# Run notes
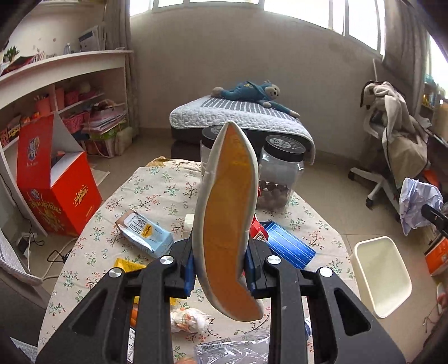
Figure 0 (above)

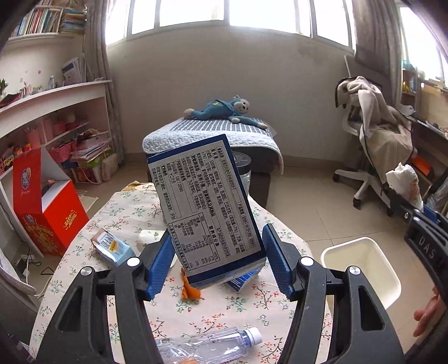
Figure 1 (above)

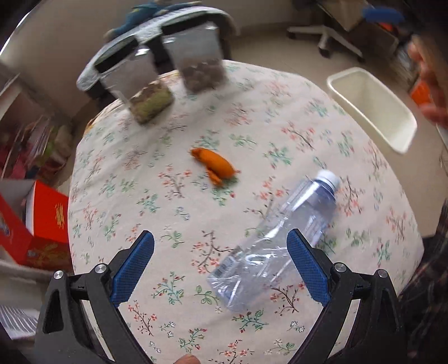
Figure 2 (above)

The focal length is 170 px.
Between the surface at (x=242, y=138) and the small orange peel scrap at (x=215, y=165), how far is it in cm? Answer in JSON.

{"estimate_cm": 6.6}

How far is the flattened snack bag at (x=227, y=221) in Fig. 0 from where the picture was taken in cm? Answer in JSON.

{"estimate_cm": 8.5}

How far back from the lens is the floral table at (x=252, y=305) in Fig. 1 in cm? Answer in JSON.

{"estimate_cm": 24.5}

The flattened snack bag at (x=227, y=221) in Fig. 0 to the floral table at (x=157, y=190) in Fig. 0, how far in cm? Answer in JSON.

{"estimate_cm": 37.2}

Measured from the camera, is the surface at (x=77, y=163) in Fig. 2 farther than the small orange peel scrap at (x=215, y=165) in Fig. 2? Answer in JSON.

{"estimate": true}

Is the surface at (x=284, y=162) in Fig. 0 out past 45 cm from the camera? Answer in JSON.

{"estimate": false}

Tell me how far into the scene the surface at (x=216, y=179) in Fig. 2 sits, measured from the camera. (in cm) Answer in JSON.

{"estimate_cm": 21.9}

